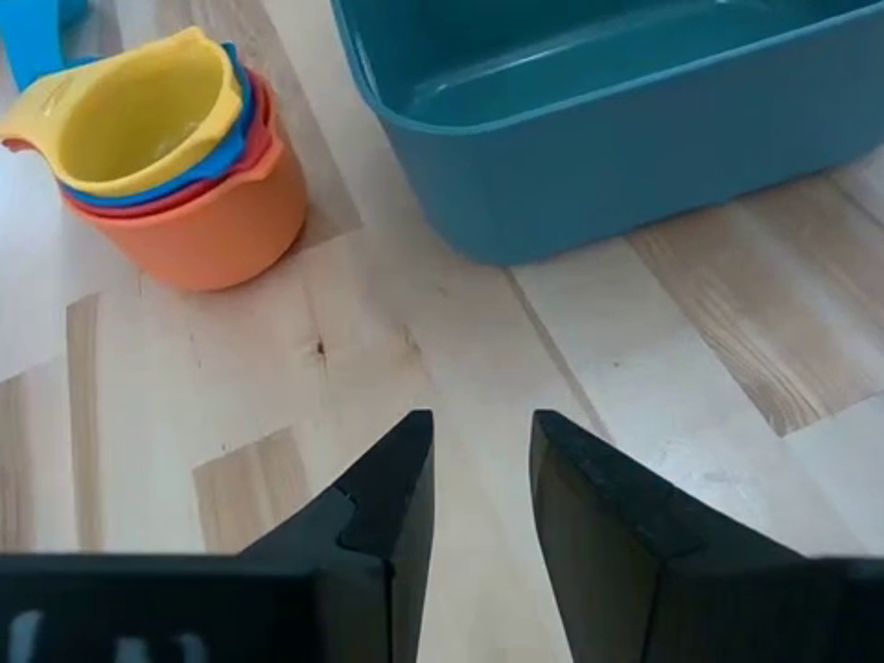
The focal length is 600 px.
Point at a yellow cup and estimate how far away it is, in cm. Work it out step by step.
Position in the image: (122, 118)
Opposite edges: (40, 151), (239, 84)
Size in pixels = sqrt((239 - 40)^2 + (151 - 84)^2) = 210 px
Physical size ≈ 7.3 cm
Depth = focal length * physical size / size in pixels = 600 * 7.3 / 210 = 20.9 cm
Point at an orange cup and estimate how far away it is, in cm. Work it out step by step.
Position in the image: (209, 242)
Opposite edges: (127, 254), (299, 166)
Size in pixels = sqrt((299 - 127)^2 + (254 - 166)^2) = 193 px
Physical size ≈ 7.0 cm
Depth = focal length * physical size / size in pixels = 600 * 7.0 / 193 = 21.8 cm
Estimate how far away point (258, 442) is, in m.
0.206
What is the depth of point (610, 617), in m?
0.070
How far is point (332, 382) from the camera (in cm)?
21.3
